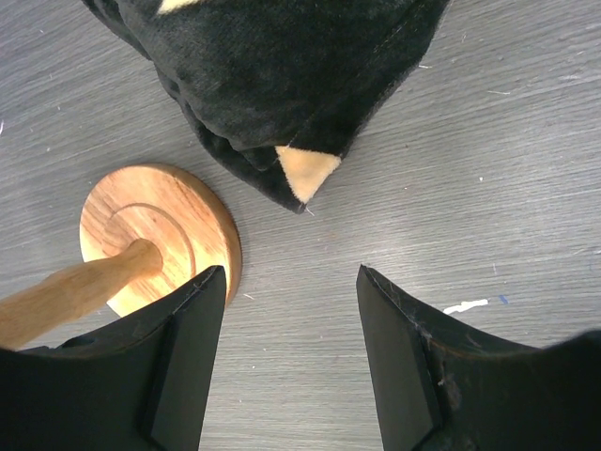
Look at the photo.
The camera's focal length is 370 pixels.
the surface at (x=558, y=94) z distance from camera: 215 millimeters
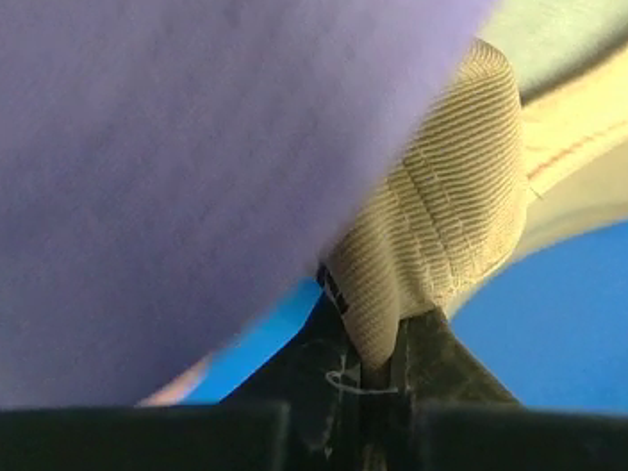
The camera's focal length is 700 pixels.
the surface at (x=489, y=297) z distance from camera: 273 millimeters
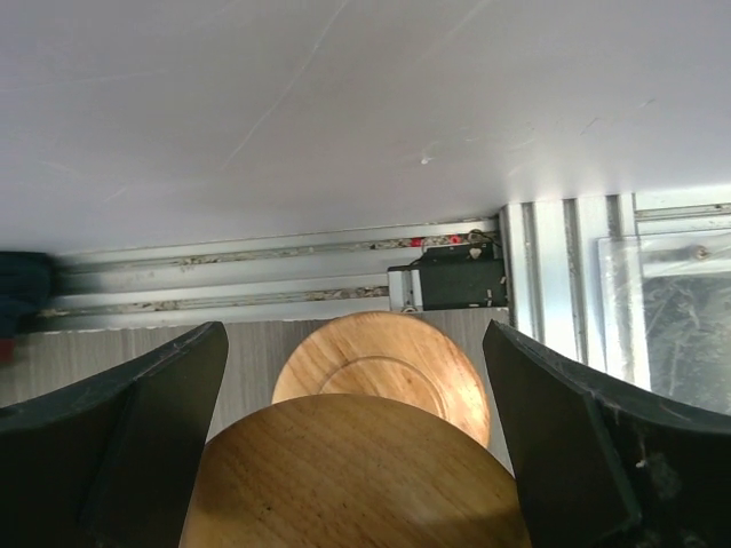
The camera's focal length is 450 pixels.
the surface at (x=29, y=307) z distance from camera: 349 millimeters
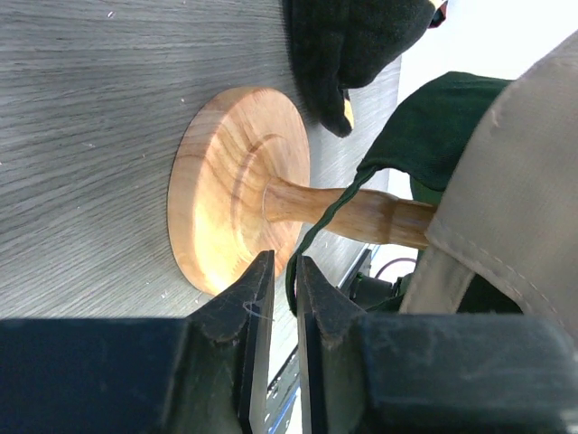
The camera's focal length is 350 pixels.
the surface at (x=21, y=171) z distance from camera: 131 millimeters
